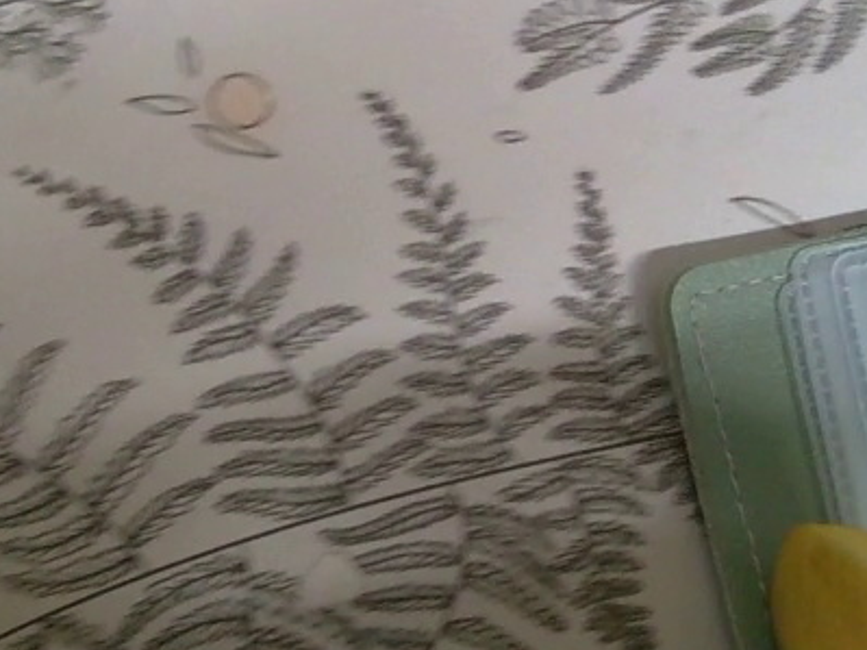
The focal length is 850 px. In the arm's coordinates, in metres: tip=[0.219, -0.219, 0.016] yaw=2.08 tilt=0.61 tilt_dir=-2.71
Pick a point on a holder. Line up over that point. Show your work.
Holder: pixel (731, 390)
Where the gripper would land: (351, 562)
Offset right in the image ~ 0.046 m
Offset up in the image ~ 0.019 m
Image right, in the arm's axes = (cos(yaw), sin(yaw)) = (cos(2.08), sin(2.08)) = (-0.487, 0.873)
Image up, in the arm's axes = (-sin(yaw), cos(yaw)) = (-0.873, -0.487)
Move = offset right * image right + offset up * image up = 0.046 * (-0.487, 0.873) + 0.019 * (-0.873, -0.487) = (-0.039, 0.031) m
Goal = tip + move = (0.219, -0.219) + (-0.039, 0.031) = (0.180, -0.188) m
Length of the move = sqrt((-0.039)**2 + 0.031**2) = 0.050 m
Lined up already (within 0.02 m)? 0.050 >= 0.02, so no
